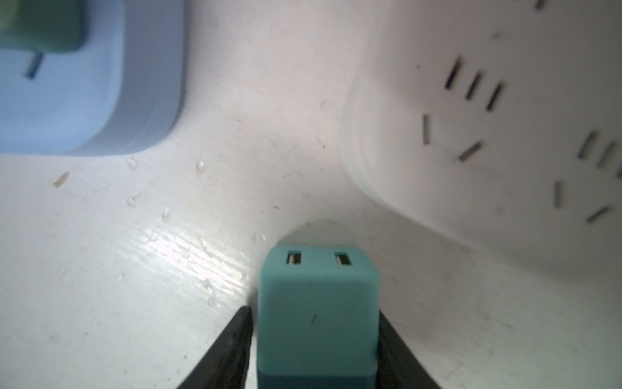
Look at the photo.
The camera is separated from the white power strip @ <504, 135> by 59 millimeters.
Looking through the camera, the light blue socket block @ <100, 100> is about 56 millimeters away.
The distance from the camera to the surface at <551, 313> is 99 millimeters.
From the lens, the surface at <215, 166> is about 86 millimeters away.
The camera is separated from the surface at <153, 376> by 100 millimeters.
